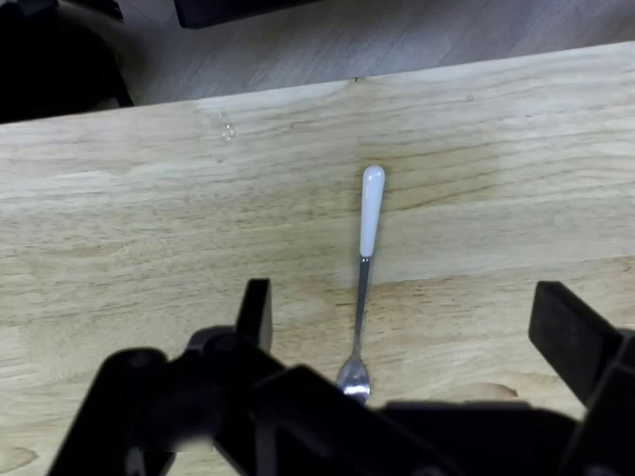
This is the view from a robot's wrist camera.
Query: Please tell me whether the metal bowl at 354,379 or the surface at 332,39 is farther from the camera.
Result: surface at 332,39
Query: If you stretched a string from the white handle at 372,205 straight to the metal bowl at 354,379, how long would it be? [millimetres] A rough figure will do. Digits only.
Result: 127
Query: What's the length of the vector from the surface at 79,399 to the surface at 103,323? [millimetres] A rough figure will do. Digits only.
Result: 68
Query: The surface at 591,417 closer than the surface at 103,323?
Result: yep
